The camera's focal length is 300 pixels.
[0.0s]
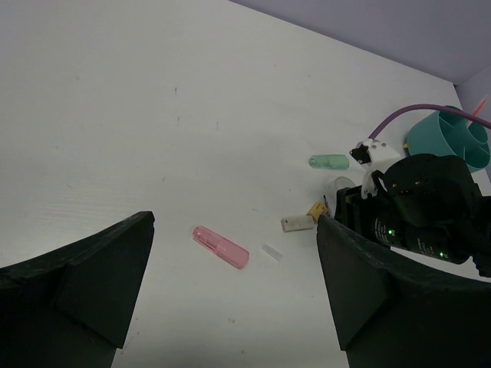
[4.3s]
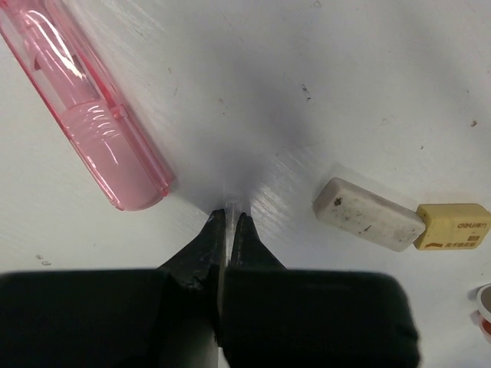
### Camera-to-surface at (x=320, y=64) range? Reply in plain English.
It's about 0.114 meters away.

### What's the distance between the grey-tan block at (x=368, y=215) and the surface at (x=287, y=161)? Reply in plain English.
That's roughly 0.046 meters.

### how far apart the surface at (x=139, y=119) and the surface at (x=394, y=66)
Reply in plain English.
It comes to 0.102 meters.

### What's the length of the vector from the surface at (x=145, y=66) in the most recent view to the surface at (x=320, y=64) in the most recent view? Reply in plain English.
The distance is about 0.066 meters.

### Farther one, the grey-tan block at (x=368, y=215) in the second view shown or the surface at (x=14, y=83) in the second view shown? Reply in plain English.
Probably the grey-tan block at (x=368, y=215) in the second view shown.

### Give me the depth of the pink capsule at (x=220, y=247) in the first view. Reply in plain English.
About 0.410 meters.

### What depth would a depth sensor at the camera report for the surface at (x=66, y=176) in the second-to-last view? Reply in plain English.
Roughly 0.376 meters from the viewpoint.

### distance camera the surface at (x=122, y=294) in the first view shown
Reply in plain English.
That's 0.113 meters.

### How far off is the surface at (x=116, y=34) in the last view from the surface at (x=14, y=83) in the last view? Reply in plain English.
About 0.044 meters, straight-line.

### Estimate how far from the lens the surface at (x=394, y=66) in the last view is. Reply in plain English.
Looks like 0.116 meters.

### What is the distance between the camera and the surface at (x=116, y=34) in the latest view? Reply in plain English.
Its depth is about 0.105 meters.

